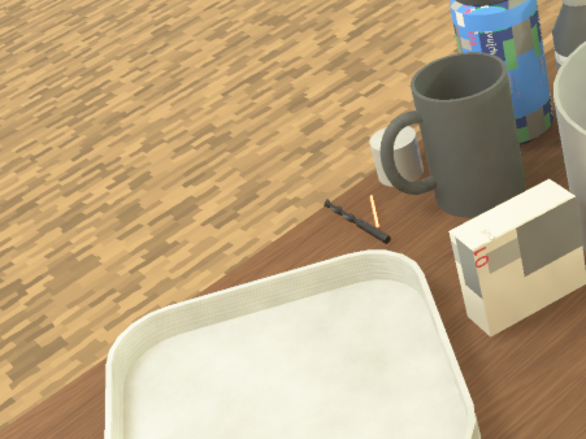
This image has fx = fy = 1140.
Operator: Let me know the depth of the jar @ (504, 31).
Robot: 0.867 metres
Operator: Let me know the depth of the point at (490, 205).
Robot: 0.858 metres
Operator: Let me know the depth of the point at (138, 366).
Robot: 0.818 metres
Operator: Let me know the depth of the mug @ (461, 134).
Robot: 0.823 metres
Operator: Let me know the depth of the point at (331, 434).
Robot: 0.713 metres
Operator: Let me know the depth of the point at (393, 95).
Robot: 2.327 metres
